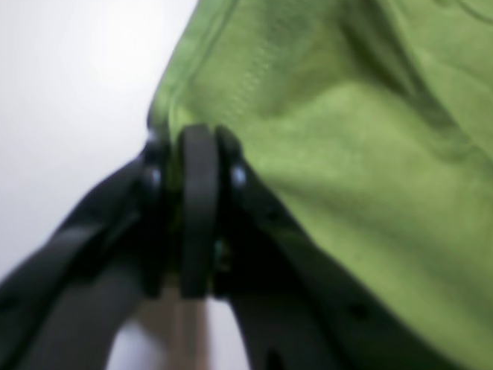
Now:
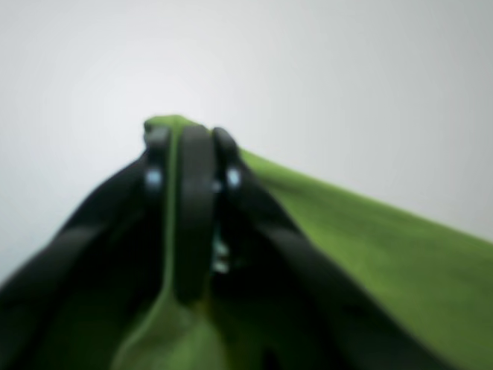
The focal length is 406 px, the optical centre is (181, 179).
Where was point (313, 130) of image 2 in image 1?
out of view
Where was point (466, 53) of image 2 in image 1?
out of view
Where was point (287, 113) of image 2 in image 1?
out of view
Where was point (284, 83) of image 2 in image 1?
out of view
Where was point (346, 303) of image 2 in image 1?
on the gripper
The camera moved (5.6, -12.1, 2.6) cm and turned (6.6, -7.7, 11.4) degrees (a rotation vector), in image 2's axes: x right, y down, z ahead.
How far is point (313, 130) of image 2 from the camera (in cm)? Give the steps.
In image 1: out of view, so can't triangulate
Depth by eye: about 15.0 cm
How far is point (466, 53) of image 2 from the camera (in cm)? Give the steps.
In image 1: out of view, so can't triangulate
Depth by eye: about 15.6 cm
